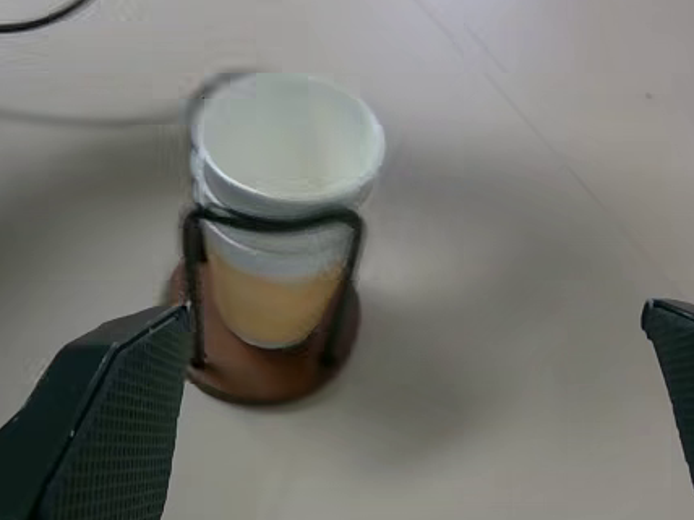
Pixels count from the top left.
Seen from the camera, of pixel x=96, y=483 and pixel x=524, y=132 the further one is pixel x=524, y=132.
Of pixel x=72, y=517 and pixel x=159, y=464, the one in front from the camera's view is pixel x=72, y=517.
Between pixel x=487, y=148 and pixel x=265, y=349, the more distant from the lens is pixel x=487, y=148.
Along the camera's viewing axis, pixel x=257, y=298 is 262 mm out.
